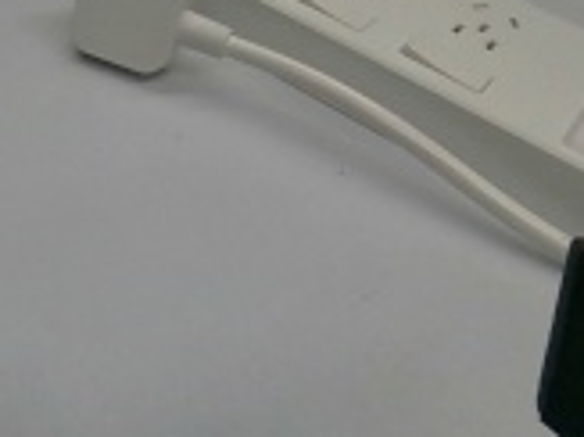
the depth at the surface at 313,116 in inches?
11.1 inches.

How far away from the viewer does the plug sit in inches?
10.2 inches.

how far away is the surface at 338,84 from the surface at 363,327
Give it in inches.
3.3 inches.

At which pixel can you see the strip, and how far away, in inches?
417,30, 11.4 inches

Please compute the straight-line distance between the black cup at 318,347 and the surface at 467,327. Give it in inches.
I don't see a black cup.

